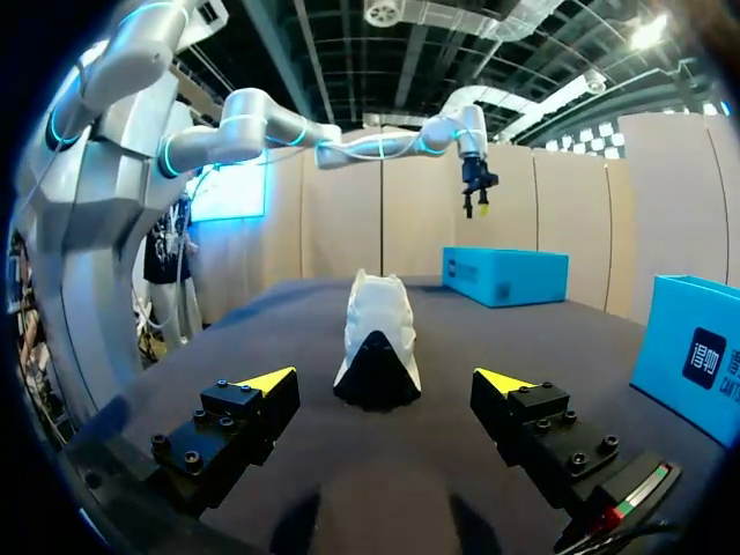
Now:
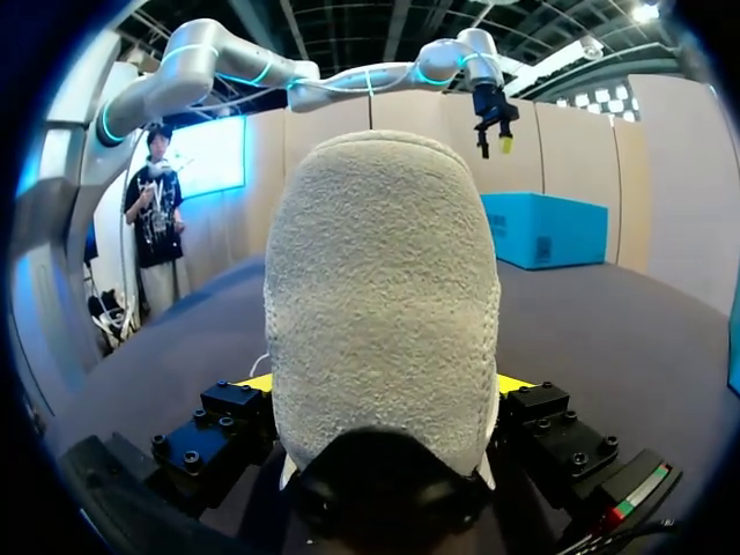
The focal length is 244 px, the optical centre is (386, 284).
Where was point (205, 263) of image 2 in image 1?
[220, 282]
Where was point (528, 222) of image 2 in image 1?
[491, 272]
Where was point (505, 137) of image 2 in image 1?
[483, 203]
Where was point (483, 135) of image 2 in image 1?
[469, 199]
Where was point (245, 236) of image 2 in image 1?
[261, 263]
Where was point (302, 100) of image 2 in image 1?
[327, 160]
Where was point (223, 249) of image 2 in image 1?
[240, 272]
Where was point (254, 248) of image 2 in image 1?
[271, 274]
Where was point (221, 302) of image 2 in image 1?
[270, 317]
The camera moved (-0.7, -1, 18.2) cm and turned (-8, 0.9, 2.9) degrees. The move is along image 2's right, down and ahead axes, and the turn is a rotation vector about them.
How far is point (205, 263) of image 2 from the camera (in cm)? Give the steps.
Match in image 1: (220, 282)
Lens distortion: too large to triangulate
Estimated depth: about 168.1 cm
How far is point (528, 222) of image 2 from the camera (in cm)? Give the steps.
Match in image 1: (491, 272)
Lens distortion: too large to triangulate
Estimated depth: about 37.0 cm
